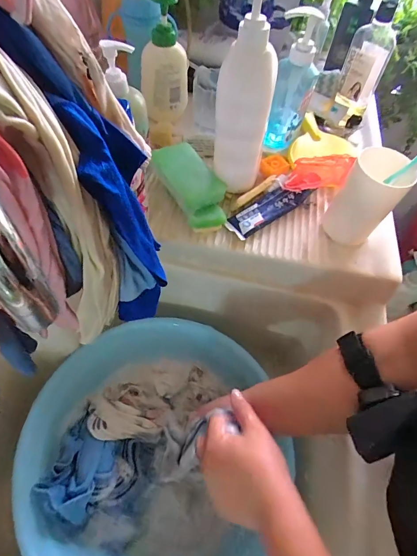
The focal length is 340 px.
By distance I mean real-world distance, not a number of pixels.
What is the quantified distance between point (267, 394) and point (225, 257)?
7.18 inches

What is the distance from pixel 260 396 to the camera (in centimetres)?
40.9

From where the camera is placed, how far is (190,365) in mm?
575

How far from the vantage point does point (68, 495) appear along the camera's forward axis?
42.9 cm

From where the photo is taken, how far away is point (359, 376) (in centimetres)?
33.4

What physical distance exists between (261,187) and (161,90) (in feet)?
0.755

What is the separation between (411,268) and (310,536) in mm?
1311

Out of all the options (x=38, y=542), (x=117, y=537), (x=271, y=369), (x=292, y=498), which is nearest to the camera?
(x=292, y=498)

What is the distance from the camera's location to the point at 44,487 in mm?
430

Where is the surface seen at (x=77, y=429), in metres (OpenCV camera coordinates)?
(-0.187, 0.214, 0.492)

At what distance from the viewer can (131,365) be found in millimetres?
573

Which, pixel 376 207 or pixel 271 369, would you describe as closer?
pixel 376 207

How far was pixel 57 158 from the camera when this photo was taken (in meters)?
0.184

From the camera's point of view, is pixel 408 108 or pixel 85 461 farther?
pixel 408 108

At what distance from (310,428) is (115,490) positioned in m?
0.281

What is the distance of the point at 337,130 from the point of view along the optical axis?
61.0cm

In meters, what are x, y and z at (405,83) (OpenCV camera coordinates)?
(0.604, -0.599, 1.016)

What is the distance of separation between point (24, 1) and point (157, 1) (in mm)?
380

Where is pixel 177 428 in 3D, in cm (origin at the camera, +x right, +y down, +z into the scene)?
(-4.2, 20.3, 47.5)

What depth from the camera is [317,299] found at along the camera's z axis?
49.1 cm

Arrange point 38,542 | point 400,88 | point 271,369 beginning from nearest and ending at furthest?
point 38,542 < point 271,369 < point 400,88

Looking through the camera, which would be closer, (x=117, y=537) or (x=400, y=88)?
(x=117, y=537)

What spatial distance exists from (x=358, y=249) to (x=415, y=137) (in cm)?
101.8
